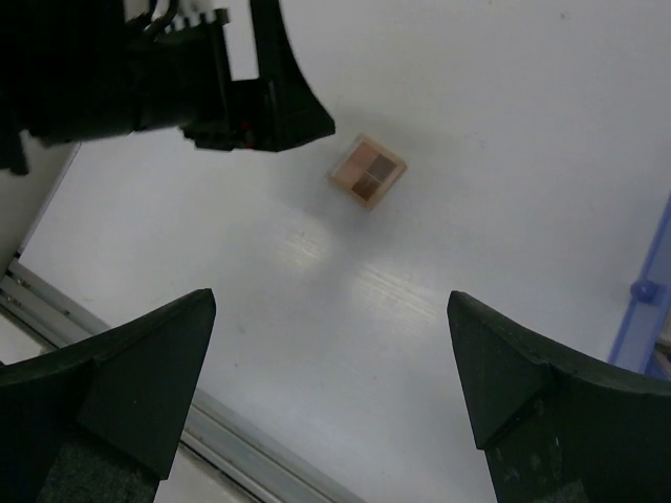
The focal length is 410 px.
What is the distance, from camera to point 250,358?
1.529 ft

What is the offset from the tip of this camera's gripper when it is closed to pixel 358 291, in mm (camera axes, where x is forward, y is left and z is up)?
(297, -20, -28)

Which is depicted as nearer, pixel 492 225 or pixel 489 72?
pixel 492 225

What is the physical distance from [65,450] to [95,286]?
0.56 m

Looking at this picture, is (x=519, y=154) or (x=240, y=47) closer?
(x=519, y=154)

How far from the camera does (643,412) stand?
0.05m

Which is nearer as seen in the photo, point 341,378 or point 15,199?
point 341,378

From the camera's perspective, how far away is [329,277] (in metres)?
0.46

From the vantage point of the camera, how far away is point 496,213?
0.42 m

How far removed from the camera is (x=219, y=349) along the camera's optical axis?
1.573 ft

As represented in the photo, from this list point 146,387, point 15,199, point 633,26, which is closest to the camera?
point 146,387

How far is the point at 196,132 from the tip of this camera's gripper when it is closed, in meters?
0.23

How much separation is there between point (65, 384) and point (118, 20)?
0.700 feet

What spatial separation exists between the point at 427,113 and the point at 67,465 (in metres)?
0.47

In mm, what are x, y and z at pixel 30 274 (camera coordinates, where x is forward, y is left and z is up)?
(605, 467, -38)

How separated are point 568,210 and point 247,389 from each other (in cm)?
38.7

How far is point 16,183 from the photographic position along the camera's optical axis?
0.61 meters

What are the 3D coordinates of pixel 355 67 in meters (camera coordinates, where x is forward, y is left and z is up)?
(0.513, -0.014, 0.227)

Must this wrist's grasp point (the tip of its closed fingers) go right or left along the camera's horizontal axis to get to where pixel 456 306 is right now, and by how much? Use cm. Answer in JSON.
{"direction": "right", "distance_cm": 4.4}

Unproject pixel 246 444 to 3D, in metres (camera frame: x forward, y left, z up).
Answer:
(0.445, 0.107, -0.214)

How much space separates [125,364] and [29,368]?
0.058ft

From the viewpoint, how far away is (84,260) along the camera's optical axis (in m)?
0.57

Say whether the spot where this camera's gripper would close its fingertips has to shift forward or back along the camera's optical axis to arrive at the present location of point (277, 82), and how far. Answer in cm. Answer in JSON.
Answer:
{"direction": "forward", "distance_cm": 13.6}

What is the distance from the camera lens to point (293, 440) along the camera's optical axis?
1.414 ft

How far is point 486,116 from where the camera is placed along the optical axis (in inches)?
17.68

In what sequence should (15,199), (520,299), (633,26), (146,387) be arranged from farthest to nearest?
(15,199) > (633,26) > (520,299) > (146,387)
